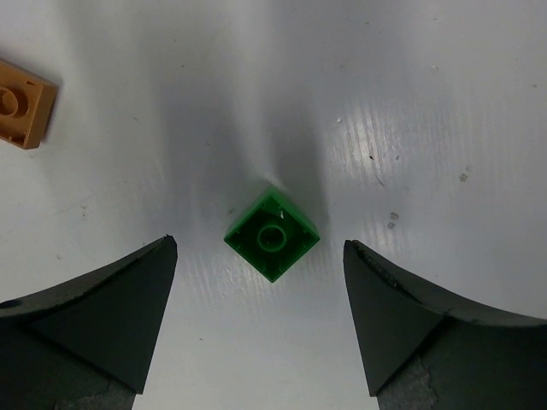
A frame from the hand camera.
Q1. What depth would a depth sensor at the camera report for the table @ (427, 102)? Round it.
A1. ~16 cm

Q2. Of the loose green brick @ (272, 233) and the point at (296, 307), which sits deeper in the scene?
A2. the point at (296, 307)

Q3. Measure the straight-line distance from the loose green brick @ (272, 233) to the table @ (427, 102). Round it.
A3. ~10 cm

